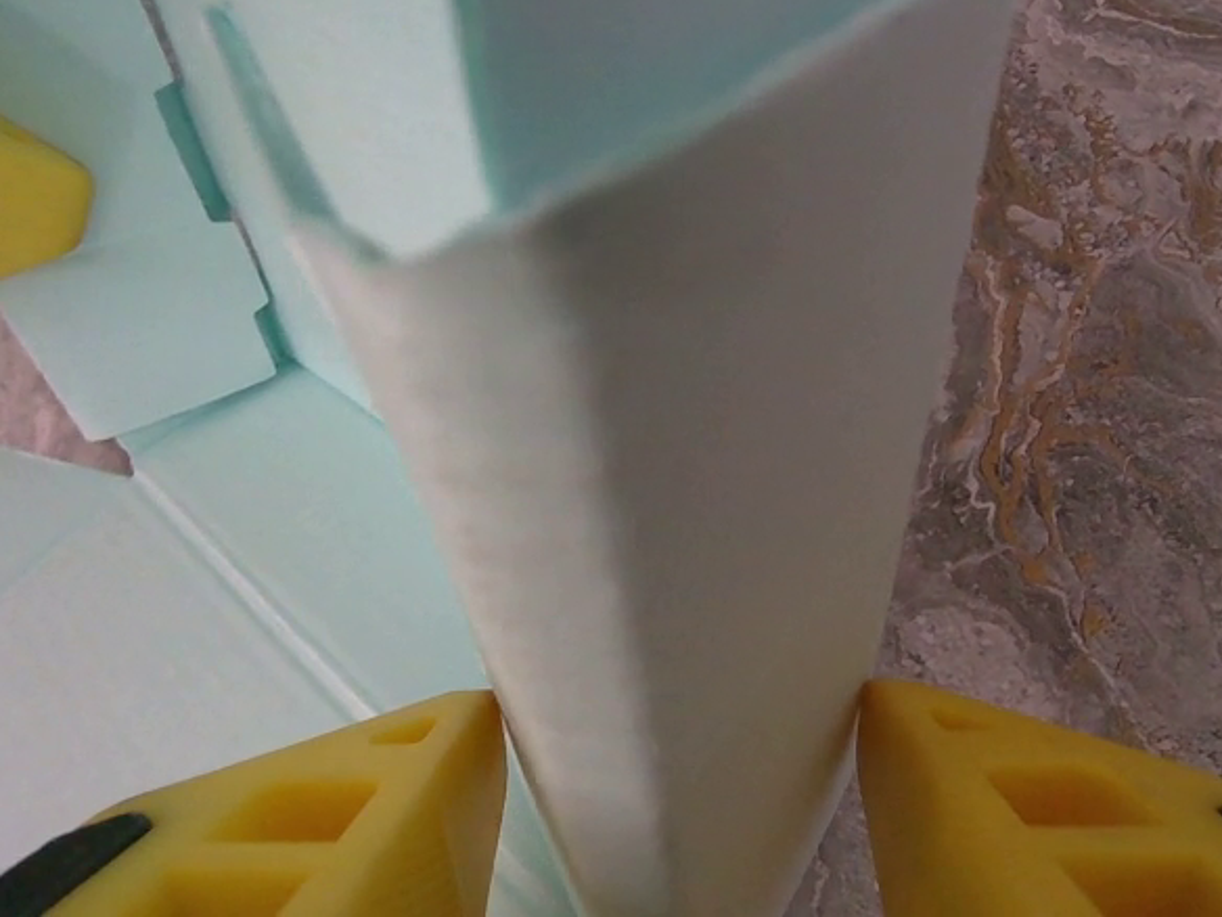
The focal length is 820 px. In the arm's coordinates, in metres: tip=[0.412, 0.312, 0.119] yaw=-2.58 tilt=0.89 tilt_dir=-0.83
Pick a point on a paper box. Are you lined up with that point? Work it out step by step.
Paper box: at (670, 543)
Where the gripper would land if lowered straight down: (681, 725)
Gap right in the image ≈ 0.008 m
Gap up in the image ≈ 0.010 m
Image right, in the arm's axes = (cos(yaw), sin(yaw)) = (cos(-2.58), sin(-2.58)) = (-0.846, -0.533)
Image up, in the arm's axes = (-sin(yaw), cos(yaw)) = (0.533, -0.846)
Move = gap right · image right + gap up · image up = 0.008 · (-0.846, -0.533) + 0.010 · (0.533, -0.846) = (-0.001, -0.013) m
Goal = tip + move = (0.412, 0.312) + (-0.001, -0.013) = (0.411, 0.299) m
Distance to move = √((-0.001)² + (-0.013)²) = 0.013 m
Lined up (within 0.02 m)? 0.013 < 0.02, so yes
